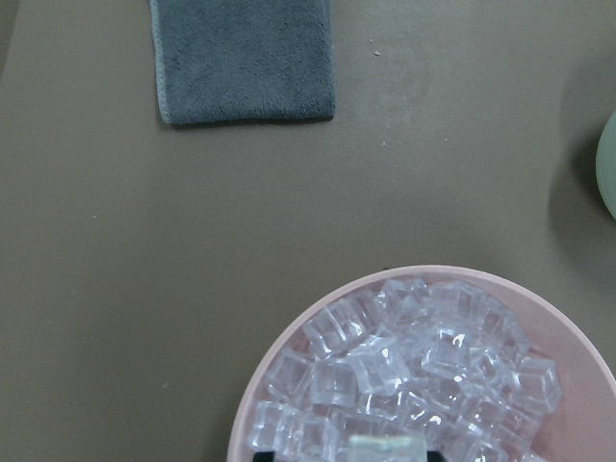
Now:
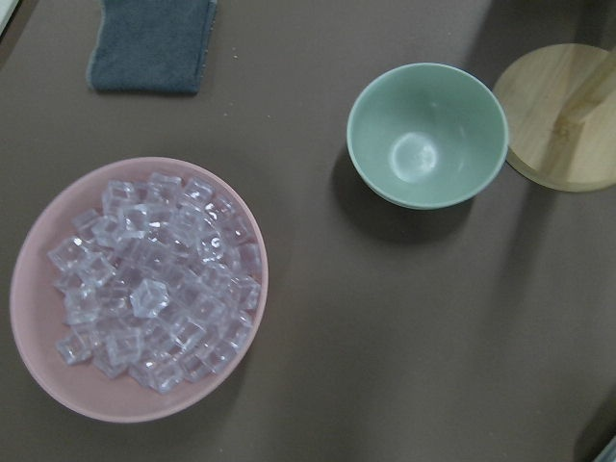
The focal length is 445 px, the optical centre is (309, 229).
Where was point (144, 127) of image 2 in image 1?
[270, 177]
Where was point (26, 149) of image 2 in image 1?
[84, 234]
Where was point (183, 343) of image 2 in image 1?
out of view
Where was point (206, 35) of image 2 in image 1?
[330, 23]
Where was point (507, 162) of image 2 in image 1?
out of view
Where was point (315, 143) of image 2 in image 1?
[518, 174]
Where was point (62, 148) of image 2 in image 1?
[145, 225]
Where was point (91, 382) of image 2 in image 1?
out of view
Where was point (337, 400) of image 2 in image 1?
out of view
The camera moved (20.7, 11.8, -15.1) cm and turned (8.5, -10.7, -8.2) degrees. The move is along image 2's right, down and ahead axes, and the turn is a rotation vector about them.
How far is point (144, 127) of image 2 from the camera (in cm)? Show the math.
Match in image 1: (270, 177)
Lens distortion: small
Corrected for the turn = (270, 177) rotated by (-8.5, 10.7, 8.2) degrees = (356, 244)
Shift in x = 356 - 144 = 212 px
Pixels from centre = 356 - 309 = 47 px
Depth = (focal length * move right - pixels from centre * move ahead) / shift = (445 * 20.7 - 47 * (-15.1)) / 212 = (9211.5 - (-709.7)) / 212 = 9921.2 / 212 = 46.8 cm
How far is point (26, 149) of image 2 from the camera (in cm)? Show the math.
Match in image 1: (84, 234)
Lens distortion: small
Corrected for the turn = (84, 234) rotated by (-8.5, 10.7, 8.2) degrees = (176, 273)
Shift in x = 176 - 26 = 150 px
Pixels from centre = 176 - 309 = -133 px
Depth = (focal length * move right - pixels from centre * move ahead) / shift = (445 * 20.7 - (-133) * (-15.1)) / 150 = (9211.5 - 2008.3) / 150 = 7203.2 / 150 = 48.0 cm
